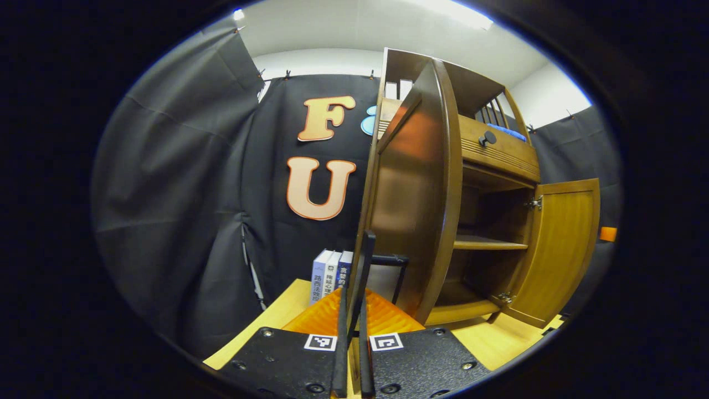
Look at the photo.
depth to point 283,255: 0.859 m
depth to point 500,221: 0.515 m
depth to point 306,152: 0.803 m
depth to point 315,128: 0.796 m
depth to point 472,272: 0.623 m
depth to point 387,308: 0.091 m
